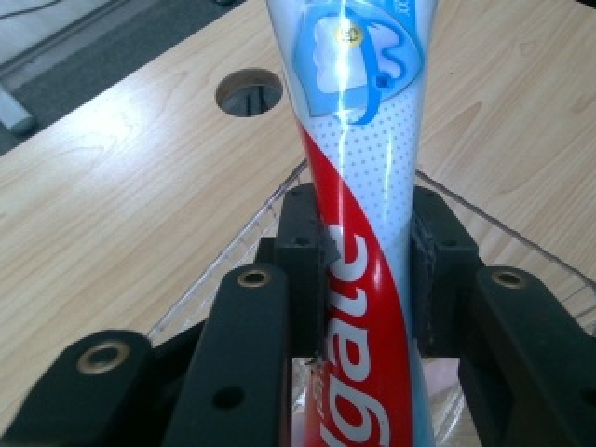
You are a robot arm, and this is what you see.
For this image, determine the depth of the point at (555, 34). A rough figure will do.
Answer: Depth: 30 centimeters.
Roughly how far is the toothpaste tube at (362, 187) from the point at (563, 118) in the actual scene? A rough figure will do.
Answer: Around 25 centimeters.
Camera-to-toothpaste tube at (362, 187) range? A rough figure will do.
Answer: 8 centimeters, roughly.
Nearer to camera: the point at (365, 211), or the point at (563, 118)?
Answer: I'd say the point at (365, 211).
